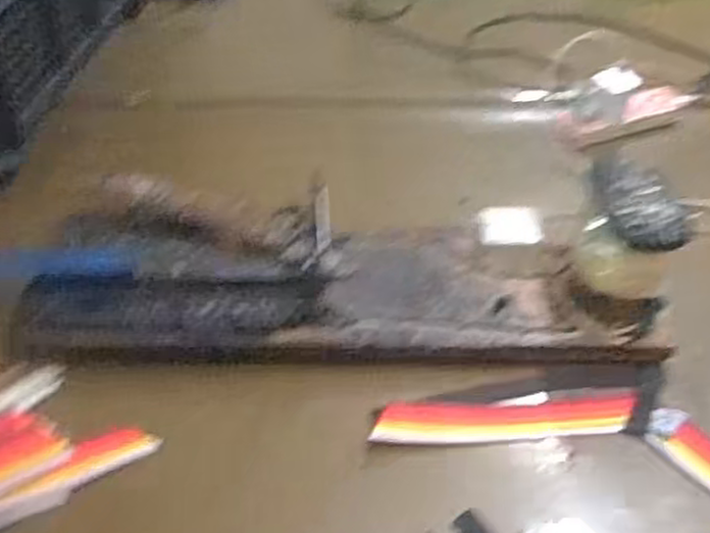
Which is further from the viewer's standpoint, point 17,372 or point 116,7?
point 116,7

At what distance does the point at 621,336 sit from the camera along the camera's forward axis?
593 mm

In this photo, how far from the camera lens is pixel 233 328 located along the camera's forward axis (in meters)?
0.60

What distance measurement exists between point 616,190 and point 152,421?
38.3 centimetres

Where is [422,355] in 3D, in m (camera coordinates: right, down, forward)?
(0.052, 0.069, 0.581)

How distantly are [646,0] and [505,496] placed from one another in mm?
907

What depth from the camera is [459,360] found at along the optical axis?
582mm

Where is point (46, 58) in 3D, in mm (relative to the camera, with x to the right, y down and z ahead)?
(-365, -245, 892)

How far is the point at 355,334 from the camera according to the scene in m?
0.59

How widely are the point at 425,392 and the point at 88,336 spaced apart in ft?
0.89

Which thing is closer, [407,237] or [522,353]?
[522,353]

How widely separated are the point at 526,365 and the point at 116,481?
1.045 feet

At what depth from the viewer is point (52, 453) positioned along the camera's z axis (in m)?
0.53

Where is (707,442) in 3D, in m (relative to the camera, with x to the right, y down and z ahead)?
(0.250, 0.126, 0.543)

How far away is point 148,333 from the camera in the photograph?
0.60 meters

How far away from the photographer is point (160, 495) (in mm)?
526

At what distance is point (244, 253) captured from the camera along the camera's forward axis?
24.07 inches

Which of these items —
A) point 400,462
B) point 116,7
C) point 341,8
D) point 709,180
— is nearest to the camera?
point 400,462

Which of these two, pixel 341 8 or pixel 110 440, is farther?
pixel 341 8

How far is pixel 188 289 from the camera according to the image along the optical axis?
60.7 centimetres

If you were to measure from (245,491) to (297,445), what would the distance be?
0.161 ft

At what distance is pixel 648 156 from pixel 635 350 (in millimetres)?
313

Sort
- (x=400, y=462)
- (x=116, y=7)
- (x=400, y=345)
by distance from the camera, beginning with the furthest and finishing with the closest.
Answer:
(x=116, y=7) > (x=400, y=345) > (x=400, y=462)
